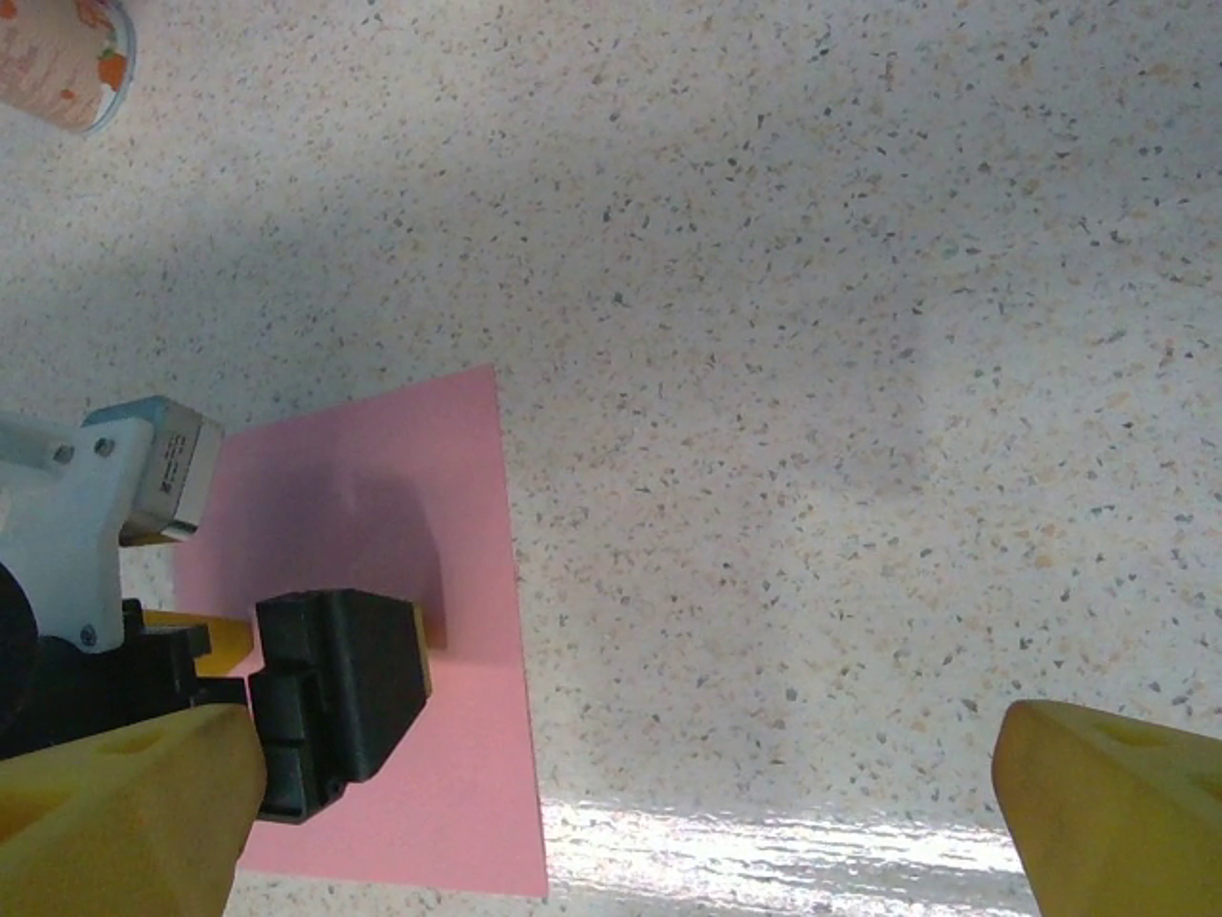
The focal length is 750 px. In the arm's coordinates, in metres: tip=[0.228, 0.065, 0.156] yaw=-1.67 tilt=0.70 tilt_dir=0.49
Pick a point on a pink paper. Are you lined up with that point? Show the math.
Pink paper: pixel (375, 495)
Going straight down, the gripper lands at: (831, 627)
Gap right in the image ≈ -0.180 m
Gap up in the image ≈ 0.046 m
Image right, in the arm's axes = (cos(yaw), sin(yaw)) = (cos(-1.67), sin(-1.67)) = (-0.099, -0.995)
Image up, in the arm's axes = (-sin(yaw), cos(yaw)) = (0.995, -0.099)
Move = gap right × image right + gap up × image up = -0.180 × (-0.099, -0.995) + 0.046 × (0.995, -0.099) = (0.064, 0.175) m
New position = tip + move = (0.228, 0.065) + (0.064, 0.175) = (0.292, 0.240) m
Distance to move = √(0.064² + 0.175²) = 0.186 m
Lined up (within 0.02 m)? 0.186 ≥ 0.02, so no
